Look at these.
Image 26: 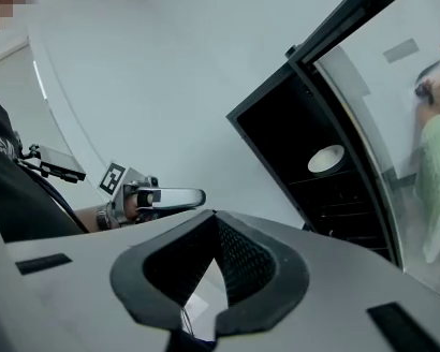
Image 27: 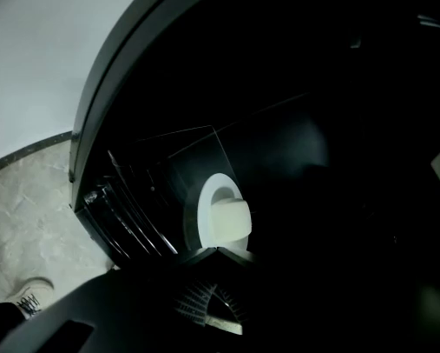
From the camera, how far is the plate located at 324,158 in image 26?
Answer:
549 millimetres
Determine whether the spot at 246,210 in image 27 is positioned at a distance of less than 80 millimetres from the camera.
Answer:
no
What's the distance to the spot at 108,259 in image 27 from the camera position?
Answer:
431 millimetres
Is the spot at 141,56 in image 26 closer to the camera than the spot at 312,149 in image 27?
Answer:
no
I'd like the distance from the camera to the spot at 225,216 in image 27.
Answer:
169 millimetres
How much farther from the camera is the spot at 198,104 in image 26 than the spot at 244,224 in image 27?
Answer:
772 millimetres
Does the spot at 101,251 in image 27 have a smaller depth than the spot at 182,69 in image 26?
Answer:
yes
